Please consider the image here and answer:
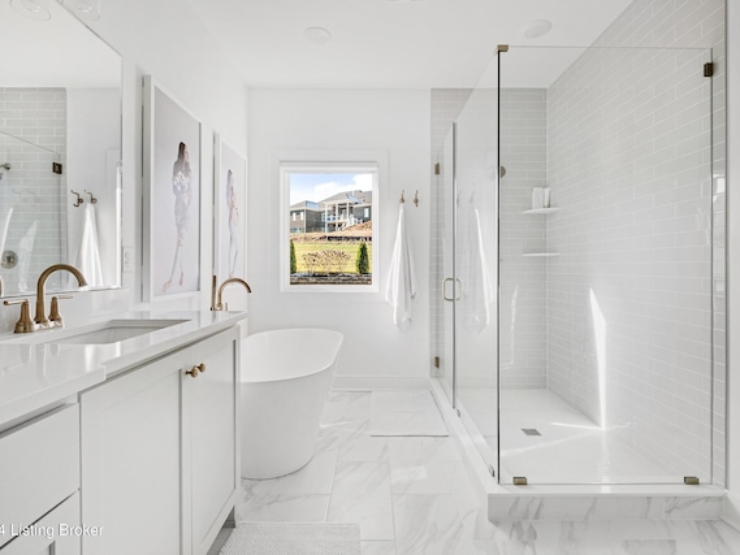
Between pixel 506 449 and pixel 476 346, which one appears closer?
pixel 506 449

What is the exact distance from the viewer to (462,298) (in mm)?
2798

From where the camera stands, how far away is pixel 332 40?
2837mm

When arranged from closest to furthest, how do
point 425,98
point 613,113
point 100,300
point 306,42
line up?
point 100,300, point 613,113, point 306,42, point 425,98

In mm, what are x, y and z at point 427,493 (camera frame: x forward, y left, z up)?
(1997, -271, -1015)

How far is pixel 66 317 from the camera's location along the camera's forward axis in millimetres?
1487

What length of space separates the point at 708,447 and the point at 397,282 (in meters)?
2.20

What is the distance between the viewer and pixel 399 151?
3.61 metres

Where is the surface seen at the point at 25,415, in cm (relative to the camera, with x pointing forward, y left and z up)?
(65, 52, -21)

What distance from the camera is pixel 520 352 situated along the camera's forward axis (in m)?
2.01

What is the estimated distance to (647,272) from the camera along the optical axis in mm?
1947

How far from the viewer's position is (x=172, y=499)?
1.14m

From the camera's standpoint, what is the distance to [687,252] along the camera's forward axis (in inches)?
73.3

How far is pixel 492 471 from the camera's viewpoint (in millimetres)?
1909

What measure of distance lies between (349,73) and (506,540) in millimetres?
3176

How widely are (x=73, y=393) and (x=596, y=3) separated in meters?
3.01

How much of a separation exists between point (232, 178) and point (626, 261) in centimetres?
260

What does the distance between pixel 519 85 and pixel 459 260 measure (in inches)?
47.4

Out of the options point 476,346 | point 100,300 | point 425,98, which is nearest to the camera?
point 100,300

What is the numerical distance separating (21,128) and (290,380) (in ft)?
4.52

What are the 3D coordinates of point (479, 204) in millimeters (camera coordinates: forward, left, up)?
(2312, -597, 397)

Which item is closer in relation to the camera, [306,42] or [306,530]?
[306,530]

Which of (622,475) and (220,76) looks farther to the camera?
(220,76)
